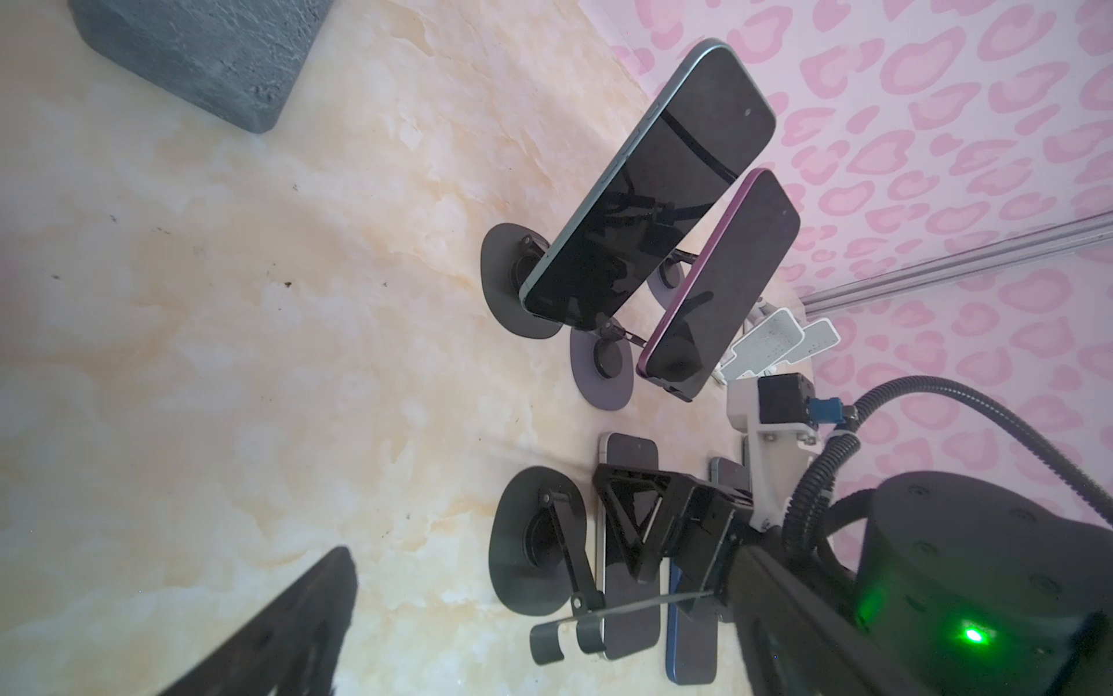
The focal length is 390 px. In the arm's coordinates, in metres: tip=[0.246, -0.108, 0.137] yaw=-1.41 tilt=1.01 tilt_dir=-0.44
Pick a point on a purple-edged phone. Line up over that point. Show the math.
Purple-edged phone: at (751, 240)
Where the gripper would land: (352, 529)
Error right in the image ≈ 0.191 m
Error up in the image ≈ 0.164 m
Image right, in the arm's axes = (cos(yaw), sin(yaw)) = (cos(-1.41), sin(-1.41)) = (0.160, -0.987)
Image up, in the arm's axes = (-sin(yaw), cos(yaw)) = (0.987, 0.160)
Move = error right × image right + error up × image up = 0.191 × (0.160, -0.987) + 0.164 × (0.987, 0.160) = (0.192, -0.162) m
Target = tip + move = (0.246, -0.108) + (0.192, -0.162) = (0.438, -0.270) m
Distance to move = √(0.192² + (-0.162)²) = 0.251 m
Already lined up (within 0.02 m)? 0.251 ≥ 0.02, so no
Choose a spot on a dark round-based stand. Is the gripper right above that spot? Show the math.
Dark round-based stand: at (512, 252)
Where the gripper would land: (352, 529)
Error right in the image ≈ 0.086 m
Error up in the image ≈ 0.169 m
Image right, in the arm's axes = (cos(yaw), sin(yaw)) = (cos(-1.41), sin(-1.41)) = (0.160, -0.987)
Image up, in the arm's axes = (-sin(yaw), cos(yaw)) = (0.987, 0.160)
Move = error right × image right + error up × image up = 0.086 × (0.160, -0.987) + 0.169 × (0.987, 0.160) = (0.181, -0.058) m
Target = tip + move = (0.246, -0.108) + (0.181, -0.058) = (0.427, -0.166) m
Distance to move = √(0.181² + (-0.058)²) = 0.190 m
Lined up (within 0.02 m)? 0.190 ≥ 0.02, so no
